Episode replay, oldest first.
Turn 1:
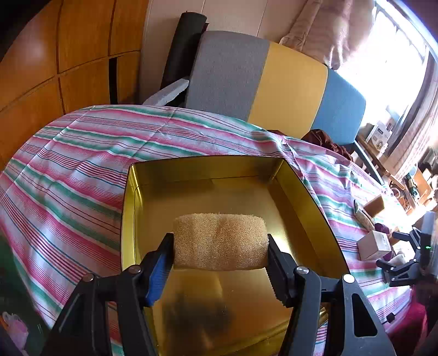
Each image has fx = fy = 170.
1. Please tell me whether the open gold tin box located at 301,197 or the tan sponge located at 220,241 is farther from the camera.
The open gold tin box.
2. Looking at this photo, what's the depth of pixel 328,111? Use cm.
76.2 cm.
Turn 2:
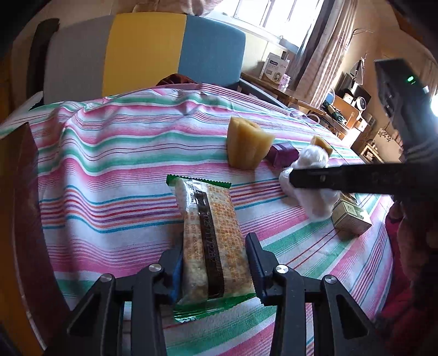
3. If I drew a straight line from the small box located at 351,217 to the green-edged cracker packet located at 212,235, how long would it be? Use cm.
20.1 cm.
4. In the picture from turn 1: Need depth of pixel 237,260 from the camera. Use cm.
9.4 cm.
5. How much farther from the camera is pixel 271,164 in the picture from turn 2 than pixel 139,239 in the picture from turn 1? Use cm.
4.2 cm.
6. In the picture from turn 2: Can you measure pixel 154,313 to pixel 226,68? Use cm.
102.9 cm.
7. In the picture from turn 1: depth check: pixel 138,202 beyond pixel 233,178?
No.
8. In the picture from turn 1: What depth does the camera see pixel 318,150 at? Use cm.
50.1 cm.
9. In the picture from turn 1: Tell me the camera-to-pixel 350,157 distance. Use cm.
57.2 cm.
